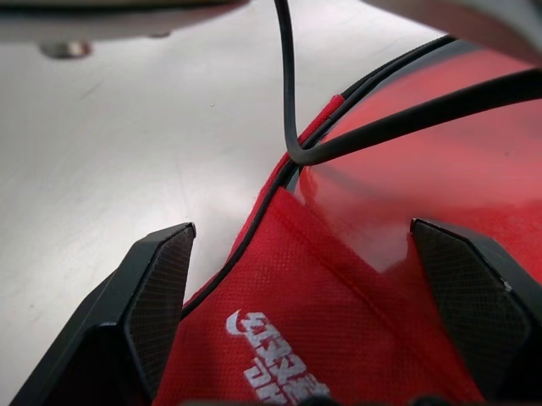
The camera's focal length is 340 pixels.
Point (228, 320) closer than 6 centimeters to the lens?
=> No.
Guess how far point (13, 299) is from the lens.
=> 0.128 meters.
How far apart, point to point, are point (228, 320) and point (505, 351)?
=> 0.068 meters.
